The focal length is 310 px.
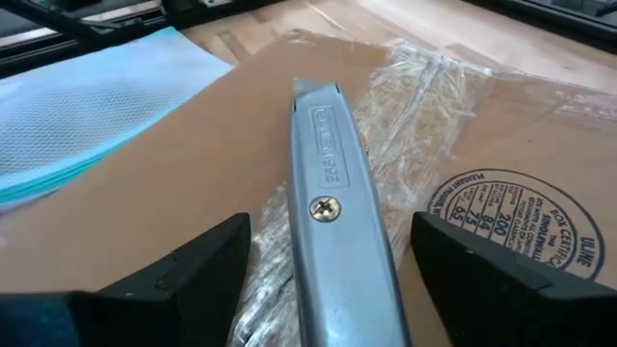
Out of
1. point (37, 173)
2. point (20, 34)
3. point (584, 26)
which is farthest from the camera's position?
point (20, 34)

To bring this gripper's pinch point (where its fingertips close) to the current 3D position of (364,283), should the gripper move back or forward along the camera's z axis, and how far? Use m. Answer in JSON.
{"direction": "back", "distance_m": 0.033}

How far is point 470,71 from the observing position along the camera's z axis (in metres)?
0.158

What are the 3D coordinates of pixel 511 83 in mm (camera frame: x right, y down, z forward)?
(99, -44, 150)

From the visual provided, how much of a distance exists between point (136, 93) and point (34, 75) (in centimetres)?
14.2

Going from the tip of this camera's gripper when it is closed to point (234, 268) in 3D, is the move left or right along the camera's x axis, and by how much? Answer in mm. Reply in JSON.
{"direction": "left", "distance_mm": 31}

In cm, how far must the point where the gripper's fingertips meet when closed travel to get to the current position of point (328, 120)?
3.8

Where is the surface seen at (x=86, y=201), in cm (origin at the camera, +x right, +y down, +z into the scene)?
(-9.3, 1.2, 13.0)

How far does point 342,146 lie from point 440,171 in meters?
0.044

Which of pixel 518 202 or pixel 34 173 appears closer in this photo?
pixel 518 202

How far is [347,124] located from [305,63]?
0.277 ft

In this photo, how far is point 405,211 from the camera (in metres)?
0.111

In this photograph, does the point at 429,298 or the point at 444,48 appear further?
the point at 444,48

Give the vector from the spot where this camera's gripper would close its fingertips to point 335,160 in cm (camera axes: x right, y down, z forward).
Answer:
(-0.2, -2.3, -1.1)

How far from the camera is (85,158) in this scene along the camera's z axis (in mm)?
250

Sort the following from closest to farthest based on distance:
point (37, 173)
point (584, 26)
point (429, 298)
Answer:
point (429, 298) < point (37, 173) < point (584, 26)

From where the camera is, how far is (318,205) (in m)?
0.089

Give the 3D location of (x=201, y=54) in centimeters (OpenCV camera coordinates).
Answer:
(-13.2, -15.0, 38.8)

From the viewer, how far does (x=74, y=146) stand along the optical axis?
0.866 feet

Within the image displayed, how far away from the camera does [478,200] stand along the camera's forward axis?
0.109m

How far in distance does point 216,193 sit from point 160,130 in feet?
0.173

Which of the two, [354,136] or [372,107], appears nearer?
[354,136]

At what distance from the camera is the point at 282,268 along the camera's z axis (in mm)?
100

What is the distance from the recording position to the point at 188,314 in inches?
2.41

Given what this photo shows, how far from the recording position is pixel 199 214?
0.118 m

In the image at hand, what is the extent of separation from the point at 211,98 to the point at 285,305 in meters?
0.115
